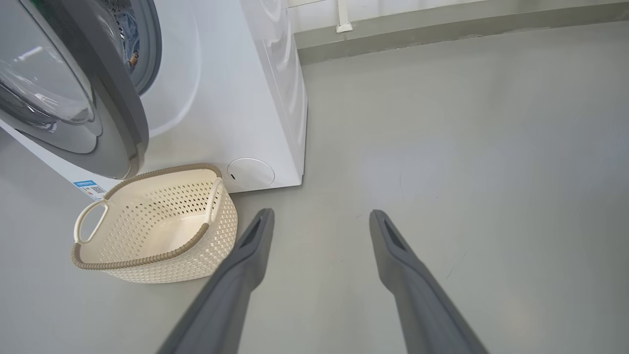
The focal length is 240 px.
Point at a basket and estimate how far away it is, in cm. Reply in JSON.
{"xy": [160, 241], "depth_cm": 56.4}
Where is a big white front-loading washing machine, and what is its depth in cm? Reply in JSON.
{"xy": [151, 85], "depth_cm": 40.4}
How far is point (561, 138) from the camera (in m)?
0.53
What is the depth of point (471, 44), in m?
0.96
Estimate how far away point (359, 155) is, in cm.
62.4
